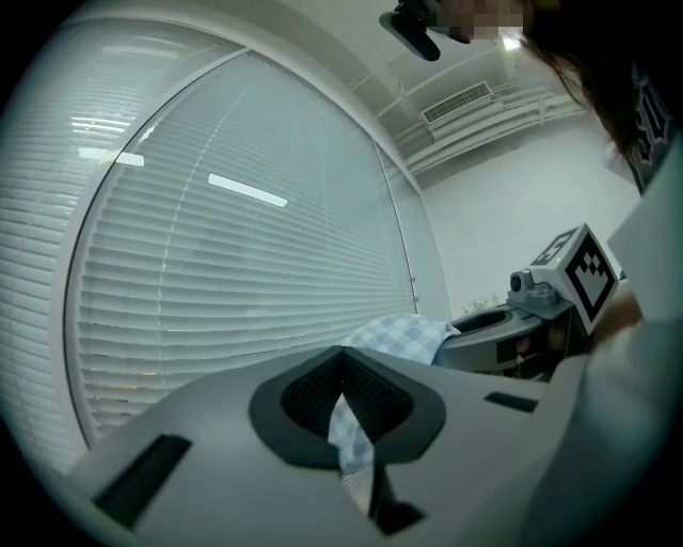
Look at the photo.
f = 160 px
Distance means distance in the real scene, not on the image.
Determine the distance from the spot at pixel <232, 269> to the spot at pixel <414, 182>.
Around 228.0 cm, point to point.
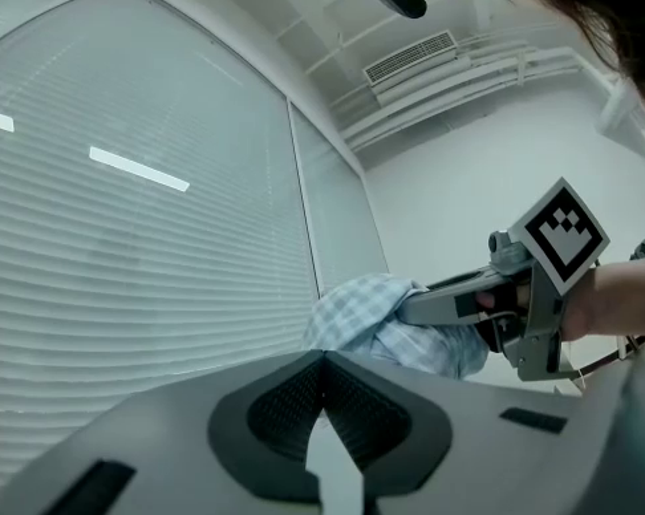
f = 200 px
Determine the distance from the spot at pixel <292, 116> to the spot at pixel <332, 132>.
Around 70.5 cm, point to point.
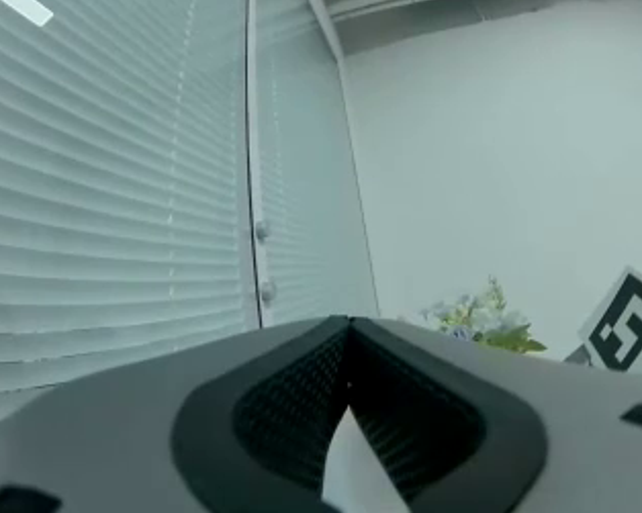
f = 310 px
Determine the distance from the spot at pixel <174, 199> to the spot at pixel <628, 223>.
Around 210.8 cm, point to point.
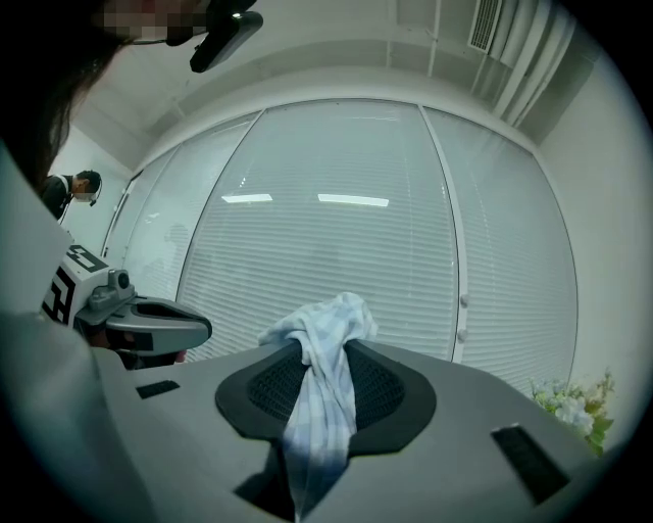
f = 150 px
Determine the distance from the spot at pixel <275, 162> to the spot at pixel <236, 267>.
Around 50.4 cm, point to point.
